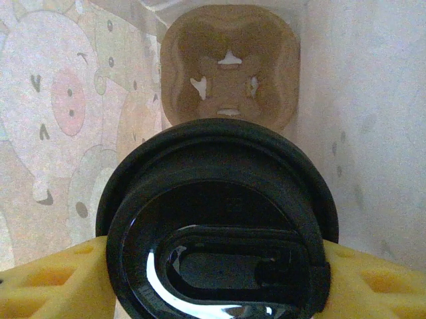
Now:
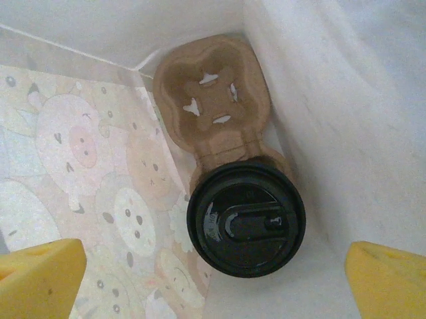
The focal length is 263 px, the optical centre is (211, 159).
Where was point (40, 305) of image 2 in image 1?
on the gripper
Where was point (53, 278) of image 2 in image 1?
on the gripper
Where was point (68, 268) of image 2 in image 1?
on the gripper
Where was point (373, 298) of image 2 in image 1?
on the gripper
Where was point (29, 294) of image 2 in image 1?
on the gripper
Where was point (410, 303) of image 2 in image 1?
on the gripper
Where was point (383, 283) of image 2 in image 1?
on the gripper
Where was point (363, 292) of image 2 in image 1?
on the gripper
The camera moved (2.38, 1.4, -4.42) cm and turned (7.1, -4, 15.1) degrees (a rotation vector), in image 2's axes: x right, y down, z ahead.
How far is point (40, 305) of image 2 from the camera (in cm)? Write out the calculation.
In image 1: it moves with the camera, so can't triangulate
Depth by eye ≈ 7.2 cm
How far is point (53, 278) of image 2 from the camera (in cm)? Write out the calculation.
In image 1: it moves with the camera, so can't triangulate
Depth by eye ≈ 7.8 cm
